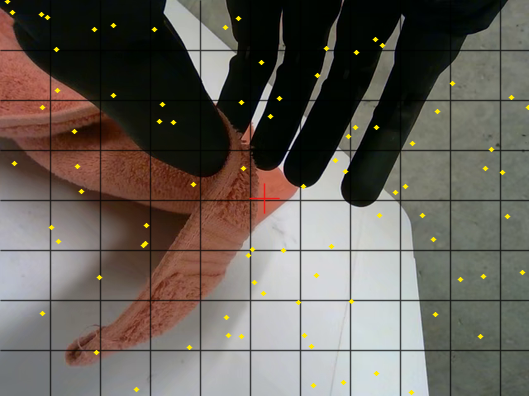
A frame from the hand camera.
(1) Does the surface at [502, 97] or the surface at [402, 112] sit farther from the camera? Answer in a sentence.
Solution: The surface at [502, 97] is deeper.
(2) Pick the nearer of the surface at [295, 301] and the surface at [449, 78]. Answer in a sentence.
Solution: The surface at [295, 301] is the nearer one.
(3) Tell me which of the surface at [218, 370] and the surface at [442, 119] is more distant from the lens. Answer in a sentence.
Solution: The surface at [442, 119] is farther.
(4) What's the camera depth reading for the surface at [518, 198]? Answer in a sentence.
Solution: The surface at [518, 198] sits about 62.7 cm away.
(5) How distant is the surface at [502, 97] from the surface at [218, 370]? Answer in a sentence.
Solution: That's roughly 63.9 cm.
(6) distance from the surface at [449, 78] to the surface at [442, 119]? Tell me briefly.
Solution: Approximately 7.5 cm.
